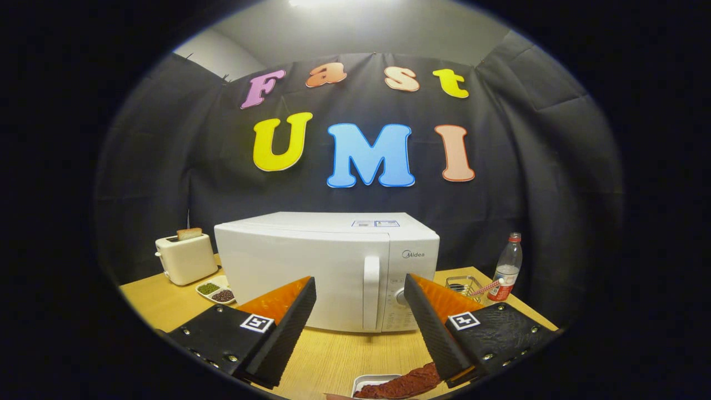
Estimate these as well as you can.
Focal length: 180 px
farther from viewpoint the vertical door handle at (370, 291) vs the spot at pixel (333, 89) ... The spot at pixel (333, 89).
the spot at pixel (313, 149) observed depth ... 70.4 cm.
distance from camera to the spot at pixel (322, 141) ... 70.3 cm.
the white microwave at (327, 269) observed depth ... 23.9 cm.
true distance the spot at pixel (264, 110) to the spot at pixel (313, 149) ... 43.4 cm.
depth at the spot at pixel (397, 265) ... 22.9 cm.
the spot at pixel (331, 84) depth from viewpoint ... 71.0 cm.
